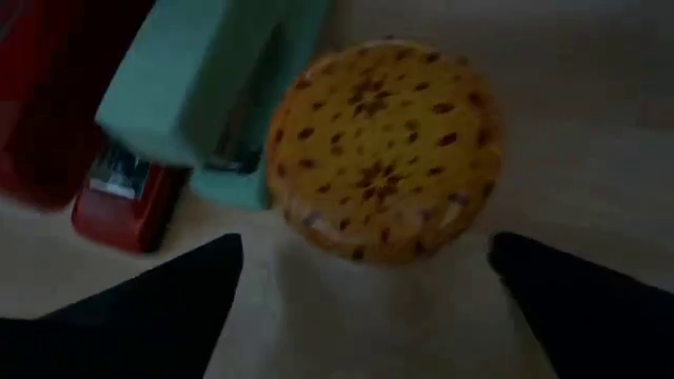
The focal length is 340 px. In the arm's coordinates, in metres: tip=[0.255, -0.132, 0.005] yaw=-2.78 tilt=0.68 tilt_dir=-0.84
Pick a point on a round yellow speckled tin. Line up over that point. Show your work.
Round yellow speckled tin: at (381, 147)
Where the gripper would land: (370, 249)
Offset right in the image ≈ 0.009 m
Offset up in the image ≈ 0.023 m
Image right, in the arm's axes = (cos(yaw), sin(yaw)) = (cos(-2.78), sin(-2.78)) = (-0.935, -0.354)
Image up, in the arm's axes = (-sin(yaw), cos(yaw)) = (0.354, -0.935)
Move = offset right * image right + offset up * image up = 0.009 * (-0.935, -0.354) + 0.023 * (0.354, -0.935) = (0.000, -0.025) m
New position = tip + move = (0.255, -0.132) + (0.000, -0.025) = (0.255, -0.157) m
Distance to move = sqrt(0.000^2 + (-0.025)^2) = 0.025 m
Lined up before moving (within 0.02 m)? 0.025 >= 0.02, so no
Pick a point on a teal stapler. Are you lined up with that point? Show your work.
Teal stapler: at (211, 95)
Where the gripper would land: (370, 249)
Offset right in the image ≈ -0.039 m
Offset up in the image ≈ 0.041 m
Image right, in the arm's axes = (cos(yaw), sin(yaw)) = (cos(-2.78), sin(-2.78)) = (-0.935, -0.354)
Image up, in the arm's axes = (-sin(yaw), cos(yaw)) = (0.354, -0.935)
Move = offset right * image right + offset up * image up = -0.039 * (-0.935, -0.354) + 0.041 * (0.354, -0.935) = (0.051, -0.025) m
New position = tip + move = (0.255, -0.132) + (0.051, -0.025) = (0.306, -0.157) m
Distance to move = sqrt(0.051^2 + (-0.025)^2) = 0.057 m
Lined up (within 0.02 m)? 0.057 >= 0.02, so no
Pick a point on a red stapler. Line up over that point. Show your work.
Red stapler: at (63, 116)
Where the gripper would land: (370, 249)
Offset right in the image ≈ -0.086 m
Offset up in the image ≈ 0.038 m
Image right, in the arm's axes = (cos(yaw), sin(yaw)) = (cos(-2.78), sin(-2.78)) = (-0.935, -0.354)
Image up, in the arm's axes = (-sin(yaw), cos(yaw)) = (0.354, -0.935)
Move = offset right * image right + offset up * image up = -0.086 * (-0.935, -0.354) + 0.038 * (0.354, -0.935) = (0.094, -0.005) m
New position = tip + move = (0.255, -0.132) + (0.094, -0.005) = (0.349, -0.137) m
Distance to move = sqrt(0.094^2 + (-0.005)^2) = 0.094 m
Lined up before moving (within 0.02 m)? 0.094 >= 0.02, so no
